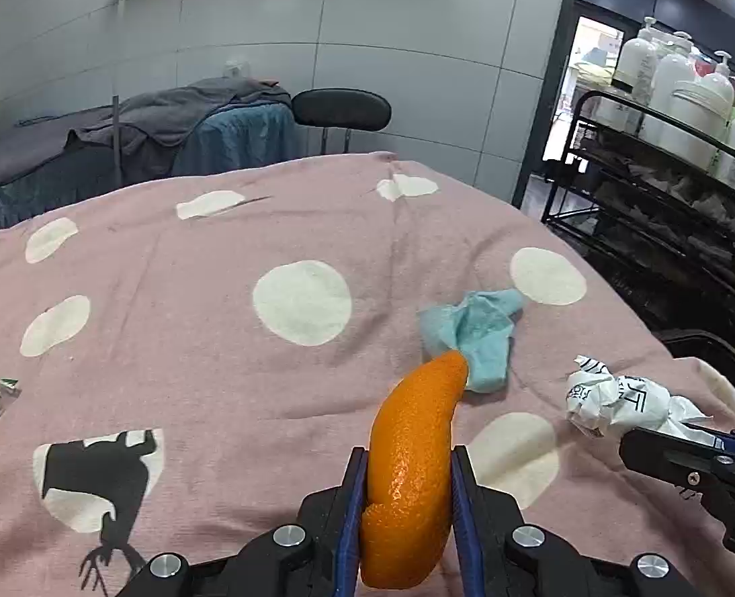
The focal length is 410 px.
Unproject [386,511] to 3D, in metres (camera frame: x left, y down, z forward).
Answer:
(-0.004, 0.051, 0.090)

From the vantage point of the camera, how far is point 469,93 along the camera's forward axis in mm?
1167

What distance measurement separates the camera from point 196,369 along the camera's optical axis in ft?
0.699

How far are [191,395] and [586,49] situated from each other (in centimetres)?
456.9

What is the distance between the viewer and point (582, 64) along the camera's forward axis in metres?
3.202

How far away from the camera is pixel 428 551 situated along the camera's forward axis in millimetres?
88

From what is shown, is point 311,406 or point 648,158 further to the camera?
point 648,158

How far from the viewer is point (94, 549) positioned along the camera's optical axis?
114 mm

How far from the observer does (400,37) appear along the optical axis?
112.3cm

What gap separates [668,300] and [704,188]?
9.31 inches

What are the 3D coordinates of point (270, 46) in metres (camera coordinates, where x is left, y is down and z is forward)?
(0.355, -0.888, 1.219)

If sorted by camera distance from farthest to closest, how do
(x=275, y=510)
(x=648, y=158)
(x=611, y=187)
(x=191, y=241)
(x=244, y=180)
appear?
(x=611, y=187) > (x=648, y=158) > (x=244, y=180) > (x=191, y=241) > (x=275, y=510)

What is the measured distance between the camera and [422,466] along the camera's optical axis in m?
0.098

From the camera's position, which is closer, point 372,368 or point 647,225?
point 372,368

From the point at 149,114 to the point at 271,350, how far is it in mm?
818

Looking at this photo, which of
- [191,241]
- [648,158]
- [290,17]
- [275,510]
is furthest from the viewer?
[290,17]

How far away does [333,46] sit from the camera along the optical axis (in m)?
1.184

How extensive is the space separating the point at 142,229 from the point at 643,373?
417mm

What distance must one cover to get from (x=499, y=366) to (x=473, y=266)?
0.095 meters

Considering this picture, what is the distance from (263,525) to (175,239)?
266 mm

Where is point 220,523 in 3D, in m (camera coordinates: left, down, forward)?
(0.058, 0.081, 0.130)

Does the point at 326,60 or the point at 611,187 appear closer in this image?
the point at 611,187

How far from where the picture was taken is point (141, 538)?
0.120 meters
